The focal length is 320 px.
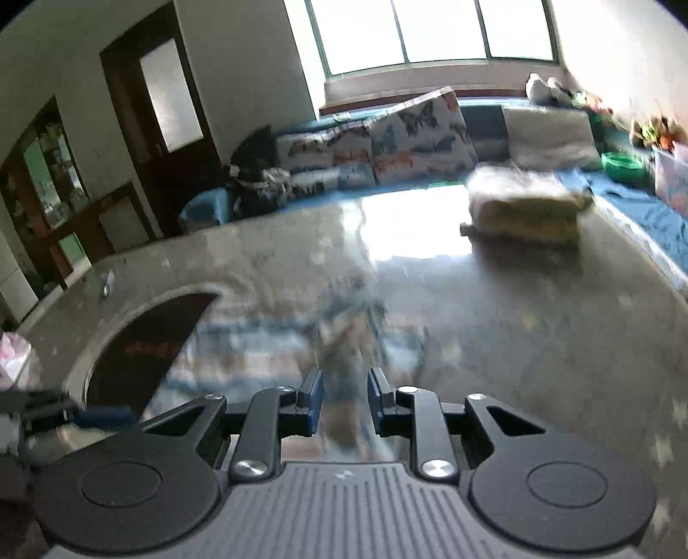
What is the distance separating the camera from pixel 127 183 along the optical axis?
2.221 metres

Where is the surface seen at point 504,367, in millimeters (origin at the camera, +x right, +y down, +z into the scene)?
(117, 50, 208)

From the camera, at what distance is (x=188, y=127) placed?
225.6 cm

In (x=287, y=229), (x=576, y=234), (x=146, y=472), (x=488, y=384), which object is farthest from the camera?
(x=287, y=229)

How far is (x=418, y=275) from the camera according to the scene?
0.322 metres

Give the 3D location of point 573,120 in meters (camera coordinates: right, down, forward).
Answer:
(1.332, -1.025, 1.277)

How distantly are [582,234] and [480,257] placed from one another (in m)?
0.151

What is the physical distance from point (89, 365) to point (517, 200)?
1.905ft

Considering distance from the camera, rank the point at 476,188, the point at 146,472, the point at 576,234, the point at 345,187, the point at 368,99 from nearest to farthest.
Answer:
the point at 146,472
the point at 576,234
the point at 476,188
the point at 345,187
the point at 368,99

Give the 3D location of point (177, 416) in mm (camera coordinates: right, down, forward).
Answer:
(-45, 32, 74)

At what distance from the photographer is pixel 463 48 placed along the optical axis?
186.4 centimetres

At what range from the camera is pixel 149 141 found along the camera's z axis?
2201 millimetres

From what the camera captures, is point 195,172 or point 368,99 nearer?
point 368,99

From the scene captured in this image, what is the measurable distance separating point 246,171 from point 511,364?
1670 mm

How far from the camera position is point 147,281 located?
1.611 ft

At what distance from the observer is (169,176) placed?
2.388 metres

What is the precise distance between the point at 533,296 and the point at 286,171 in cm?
176.8

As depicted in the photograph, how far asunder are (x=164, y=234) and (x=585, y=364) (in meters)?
3.006

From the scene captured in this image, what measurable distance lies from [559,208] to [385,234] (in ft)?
0.739

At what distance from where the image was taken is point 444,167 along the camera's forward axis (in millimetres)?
1564

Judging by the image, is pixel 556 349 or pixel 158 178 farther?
pixel 158 178

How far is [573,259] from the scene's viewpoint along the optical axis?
281 mm

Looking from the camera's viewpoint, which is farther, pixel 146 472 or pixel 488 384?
pixel 488 384
